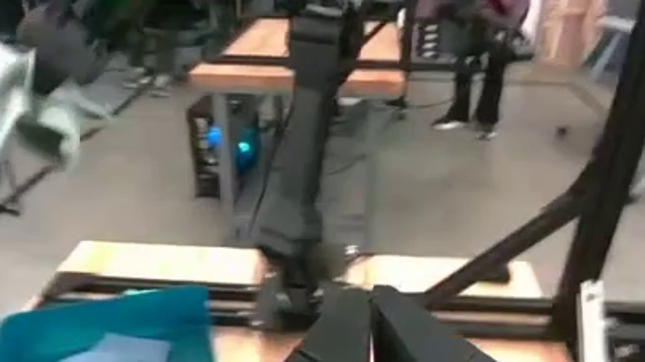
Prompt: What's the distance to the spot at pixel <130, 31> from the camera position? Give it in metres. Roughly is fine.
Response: Around 0.4 m.

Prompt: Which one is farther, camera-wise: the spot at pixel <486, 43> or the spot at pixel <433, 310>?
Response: The spot at pixel <486, 43>.

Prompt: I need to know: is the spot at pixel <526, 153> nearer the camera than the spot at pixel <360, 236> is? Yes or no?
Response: No.

